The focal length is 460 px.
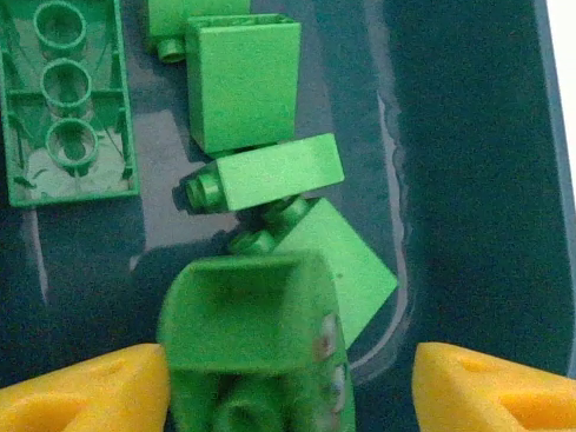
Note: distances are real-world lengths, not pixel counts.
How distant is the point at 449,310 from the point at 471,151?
6.0 cm

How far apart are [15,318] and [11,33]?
78 mm

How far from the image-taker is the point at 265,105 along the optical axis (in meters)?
0.143

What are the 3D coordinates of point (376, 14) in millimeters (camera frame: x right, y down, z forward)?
(36, -82, 183)

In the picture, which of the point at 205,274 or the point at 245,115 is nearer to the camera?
the point at 205,274

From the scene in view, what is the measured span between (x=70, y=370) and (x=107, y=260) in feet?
0.229

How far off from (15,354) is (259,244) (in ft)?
0.234

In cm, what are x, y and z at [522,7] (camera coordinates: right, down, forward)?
(7.3, -6.4, 13.9)

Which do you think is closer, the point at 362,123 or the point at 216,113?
the point at 216,113

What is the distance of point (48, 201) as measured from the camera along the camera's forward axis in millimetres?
117

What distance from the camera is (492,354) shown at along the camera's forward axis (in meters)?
0.160

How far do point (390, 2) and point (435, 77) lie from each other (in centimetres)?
3.7

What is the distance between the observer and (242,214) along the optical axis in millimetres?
162

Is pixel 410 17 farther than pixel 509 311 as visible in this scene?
Yes

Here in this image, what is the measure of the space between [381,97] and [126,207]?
107 millimetres

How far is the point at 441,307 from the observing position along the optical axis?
0.178 m

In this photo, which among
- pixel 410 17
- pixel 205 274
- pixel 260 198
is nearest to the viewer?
pixel 205 274

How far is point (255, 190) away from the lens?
0.437 ft

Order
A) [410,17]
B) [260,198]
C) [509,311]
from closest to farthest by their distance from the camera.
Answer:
[260,198] → [509,311] → [410,17]

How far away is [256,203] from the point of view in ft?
0.436

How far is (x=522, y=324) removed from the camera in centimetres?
15.0

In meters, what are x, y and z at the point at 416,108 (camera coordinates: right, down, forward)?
(0.051, -0.042, 0.181)

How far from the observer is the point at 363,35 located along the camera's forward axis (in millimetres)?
183
